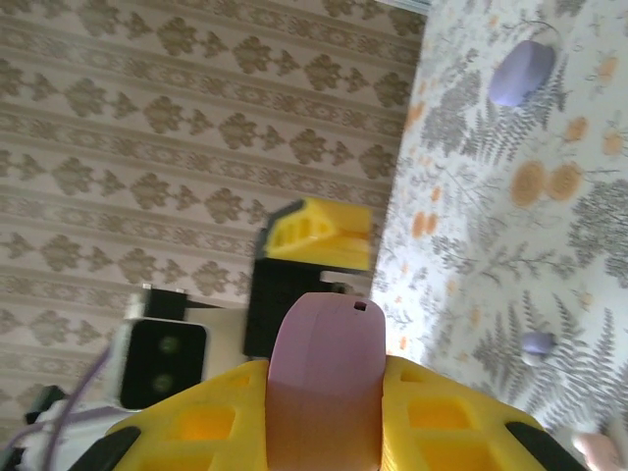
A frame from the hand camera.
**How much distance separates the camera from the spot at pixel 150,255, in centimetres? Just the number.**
71.5

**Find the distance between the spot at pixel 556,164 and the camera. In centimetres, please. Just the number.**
29.7

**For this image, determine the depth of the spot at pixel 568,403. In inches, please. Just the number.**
9.7

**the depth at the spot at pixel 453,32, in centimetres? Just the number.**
53.9

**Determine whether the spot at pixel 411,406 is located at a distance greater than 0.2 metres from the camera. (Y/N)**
N

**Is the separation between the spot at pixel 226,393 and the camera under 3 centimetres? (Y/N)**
N

